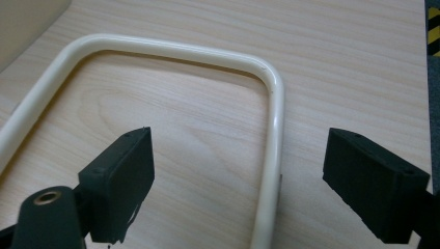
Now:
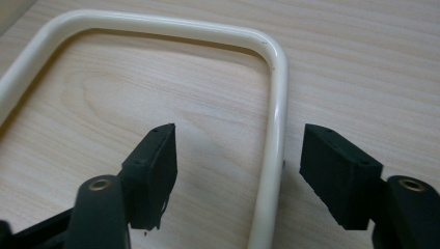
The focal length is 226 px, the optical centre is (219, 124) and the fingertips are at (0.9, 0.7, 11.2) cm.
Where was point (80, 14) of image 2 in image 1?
[97, 37]
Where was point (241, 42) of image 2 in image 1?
[242, 66]
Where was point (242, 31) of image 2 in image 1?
[242, 57]
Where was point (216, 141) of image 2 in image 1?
[220, 156]
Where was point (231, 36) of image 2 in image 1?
[234, 61]
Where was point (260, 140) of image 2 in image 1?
[260, 155]
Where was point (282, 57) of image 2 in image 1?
[279, 80]
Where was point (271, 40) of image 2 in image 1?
[269, 66]
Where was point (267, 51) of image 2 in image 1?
[266, 75]
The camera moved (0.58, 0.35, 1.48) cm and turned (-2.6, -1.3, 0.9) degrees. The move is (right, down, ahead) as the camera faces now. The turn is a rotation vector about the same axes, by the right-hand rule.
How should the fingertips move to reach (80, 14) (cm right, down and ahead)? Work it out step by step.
Match in image 1: (97, 37)
Lens distortion: small
With the camera's turn undone = (97, 37) rotated by (2.6, 1.3, -0.9) degrees = (100, 28)
Disparity in x = 100 - 80 = 20 px
Pixels from centre = 100 - 219 = -119 px
Depth = (focal length * move right - pixels from centre * move ahead) / disparity = (226 * 0.58 - (-119) * 1.48) / 20 = (131.08 - (-176.12)) / 20 = 307.2 / 20 = 15.4 cm
Right of the camera = (x - centre x) * depth / focal length = (80 - 219) * 15.4 / 226 = -9.5 cm
Down from the camera = (y - centre y) * depth / focal length = (14 - 124) * 15.4 / 226 = -7.5 cm
Offset = (right, down, depth) - fingertips = (-9.5, -7.5, 15.4) - (0.9, 0.7, 11.2) = (-10.4, -8.2, 4.2) cm
Would closing now pinch that exact spot? no
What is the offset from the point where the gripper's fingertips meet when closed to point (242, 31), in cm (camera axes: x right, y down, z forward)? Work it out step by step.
Match in image 1: (242, 57)
Lens distortion: small
With the camera's turn undone = (242, 57) rotated by (2.6, 1.3, -0.9) degrees = (246, 45)
Disparity in y = 45 - 31 = 14 px
Pixels from centre = 45 - 124 = -79 px
Depth = (focal length * move down - pixels from centre * move ahead) / disparity = (226 * 0.35 - (-79) * 1.48) / 14 = (79.1 - (-116.92)) / 14 = 196.02 / 14 = 14.0 cm
Right of the camera = (x - centre x) * depth / focal length = (242 - 219) * 14.0 / 226 = 1.4 cm
Down from the camera = (y - centre y) * depth / focal length = (31 - 124) * 14.0 / 226 = -5.8 cm
Offset = (right, down, depth) - fingertips = (1.4, -5.8, 14.0) - (0.9, 0.7, 11.2) = (0.5, -6.5, 2.8) cm
Would closing now pinch that exact spot? no
